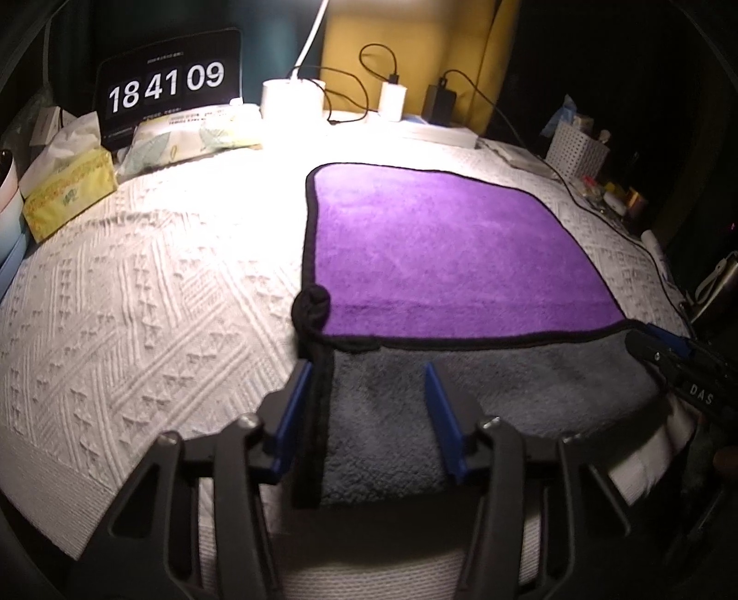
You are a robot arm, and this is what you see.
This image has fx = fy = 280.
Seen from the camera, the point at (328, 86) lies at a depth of 15 inches.
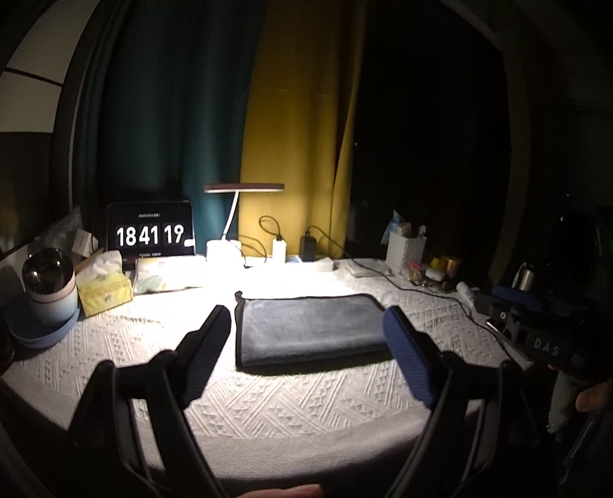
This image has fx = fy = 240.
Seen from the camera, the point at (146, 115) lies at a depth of 18 inches.
